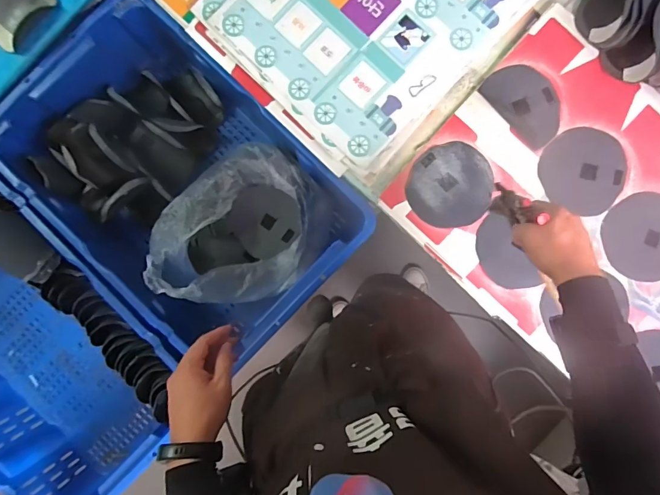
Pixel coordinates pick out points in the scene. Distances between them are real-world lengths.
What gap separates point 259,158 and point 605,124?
2.065ft

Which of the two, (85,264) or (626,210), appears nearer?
(626,210)

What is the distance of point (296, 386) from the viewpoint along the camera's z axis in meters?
0.49

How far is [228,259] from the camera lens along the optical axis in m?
0.88

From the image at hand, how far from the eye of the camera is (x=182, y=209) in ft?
2.59

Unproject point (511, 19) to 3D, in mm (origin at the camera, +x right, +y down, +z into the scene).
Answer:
(325, -408, 725)

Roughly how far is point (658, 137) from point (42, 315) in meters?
1.31

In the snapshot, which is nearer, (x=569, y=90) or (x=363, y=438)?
(x=363, y=438)

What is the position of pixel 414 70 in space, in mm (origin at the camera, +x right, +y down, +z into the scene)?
(154, -319, 742)

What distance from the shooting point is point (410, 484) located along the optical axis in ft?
0.90

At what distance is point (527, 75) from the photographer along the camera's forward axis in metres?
0.73

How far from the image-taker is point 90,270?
0.82m

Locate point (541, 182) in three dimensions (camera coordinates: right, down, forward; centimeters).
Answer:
(37.5, -11.6, 71.8)

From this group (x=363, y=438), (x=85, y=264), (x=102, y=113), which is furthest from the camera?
(x=102, y=113)

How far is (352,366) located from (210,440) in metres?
0.19

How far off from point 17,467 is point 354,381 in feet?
2.85

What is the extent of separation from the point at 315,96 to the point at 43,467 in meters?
0.96

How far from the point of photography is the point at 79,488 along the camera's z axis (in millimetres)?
958

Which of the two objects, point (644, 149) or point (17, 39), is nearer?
point (644, 149)

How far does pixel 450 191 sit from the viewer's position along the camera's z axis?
731 mm

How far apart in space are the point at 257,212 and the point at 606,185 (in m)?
0.64

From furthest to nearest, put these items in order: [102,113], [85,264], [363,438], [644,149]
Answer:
[102,113] → [85,264] → [644,149] → [363,438]

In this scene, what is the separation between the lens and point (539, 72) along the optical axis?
2.361 feet
